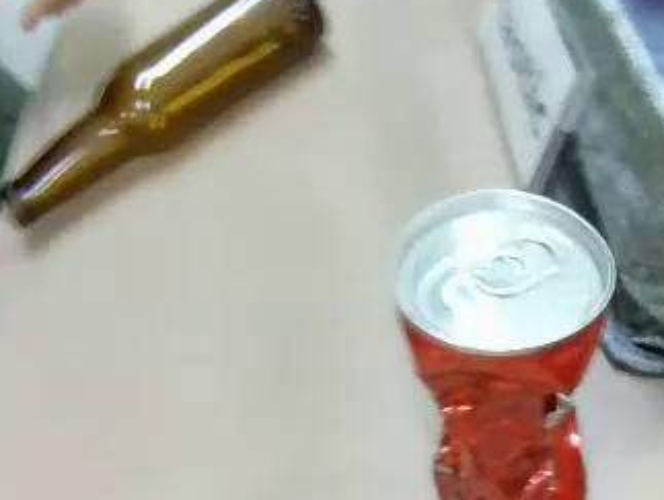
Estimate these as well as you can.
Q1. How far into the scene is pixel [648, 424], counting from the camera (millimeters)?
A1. Roughly 246 mm.

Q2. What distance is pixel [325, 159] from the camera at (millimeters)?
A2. 354 mm or so.

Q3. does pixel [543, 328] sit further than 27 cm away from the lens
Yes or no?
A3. No.

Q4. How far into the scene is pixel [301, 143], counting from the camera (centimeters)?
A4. I'd estimate 36.4 cm.

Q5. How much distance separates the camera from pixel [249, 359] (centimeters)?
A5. Looks like 30.4 cm.

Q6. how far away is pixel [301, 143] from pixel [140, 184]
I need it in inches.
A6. About 3.4 in apart.

